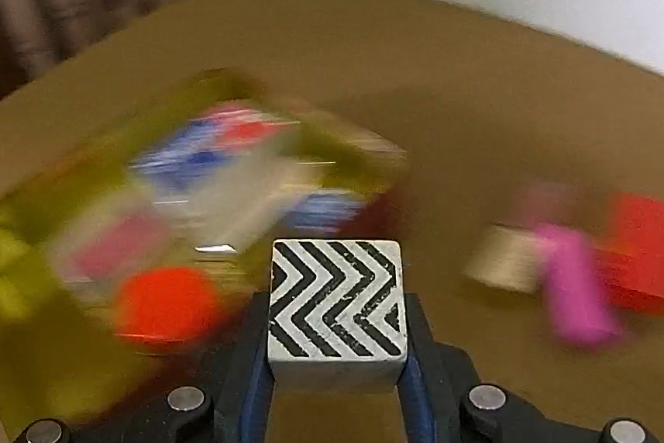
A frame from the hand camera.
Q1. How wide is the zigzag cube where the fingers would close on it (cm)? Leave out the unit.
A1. 2.9

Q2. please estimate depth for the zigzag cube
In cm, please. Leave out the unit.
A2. 10.0

